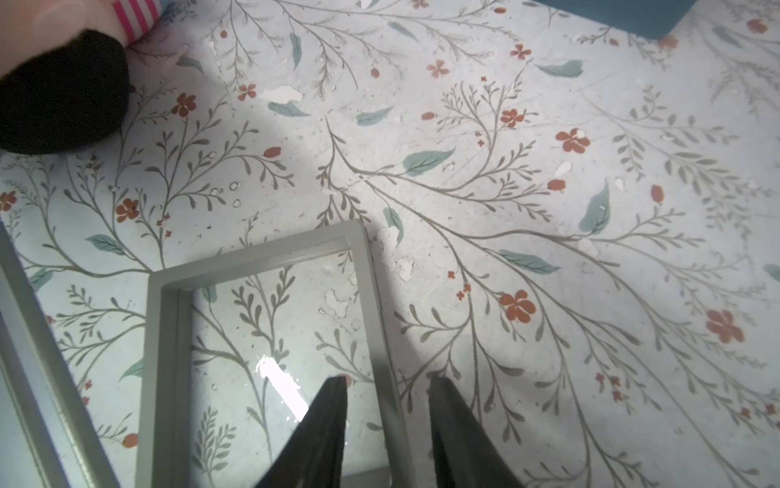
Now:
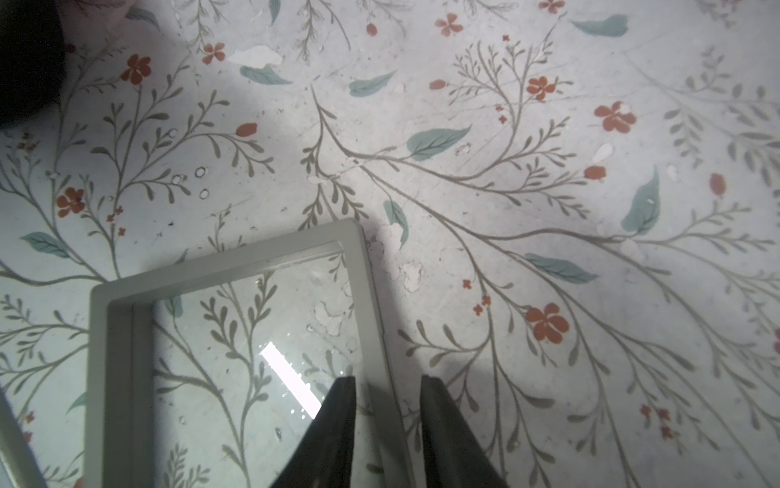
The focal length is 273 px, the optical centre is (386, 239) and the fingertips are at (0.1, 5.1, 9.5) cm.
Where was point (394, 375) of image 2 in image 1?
[390, 349]
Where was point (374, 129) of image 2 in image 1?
[376, 151]
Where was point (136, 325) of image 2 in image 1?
[180, 307]
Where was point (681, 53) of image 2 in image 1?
[626, 90]
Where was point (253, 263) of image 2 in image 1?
[277, 255]
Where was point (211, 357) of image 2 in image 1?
[239, 335]
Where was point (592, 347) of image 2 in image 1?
[555, 326]
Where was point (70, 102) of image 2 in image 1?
[130, 131]
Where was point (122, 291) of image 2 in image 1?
[172, 277]
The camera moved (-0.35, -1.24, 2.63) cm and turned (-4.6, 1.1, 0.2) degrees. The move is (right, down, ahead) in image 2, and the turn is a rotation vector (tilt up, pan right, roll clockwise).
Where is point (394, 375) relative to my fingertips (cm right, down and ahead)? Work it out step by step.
Same point in image 1: (390, 349)
Lens distortion: small
Corrected for the turn = (390, 349) rotated by (4.6, -1.1, -0.2) degrees = (385, 324)
Disparity in y = 324 - 375 = -51 px
Pixels from centre = 324 - 239 = 85 px
Depth = (focal length × move down - pixels from centre × move ahead) / disparity = (273 × (-1.24) - 85 × 2.63) / (-51) = (-338.52 - 223.55) / (-51) = -562.07 / (-51) = 11.0 cm
Right of the camera ≈ 0.3 cm
Down from the camera ≈ 5.1 cm
Offset = (right, down, depth) - fingertips = (0.3, 5.1, 11.0) - (0.1, 5.1, 9.5) = (0.2, 0.0, 1.5) cm
Between the fingers? maybe
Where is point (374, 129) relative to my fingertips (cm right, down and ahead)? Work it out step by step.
Same point in image 1: (376, 151)
Lens distortion: small
Corrected for the turn = (376, 151) rotated by (4.6, -1.1, -0.2) degrees = (370, 126)
Disparity in x = 370 - 374 = -4 px, too small to triangulate
Depth by eye ≈ 13.8 cm
Right of the camera ≈ -0.6 cm
Down from the camera ≈ -5.2 cm
Offset = (right, down, depth) - fingertips = (-0.6, -5.2, 13.8) - (0.1, 5.1, 9.5) = (-0.7, -10.3, 4.3) cm
Between the fingers? no
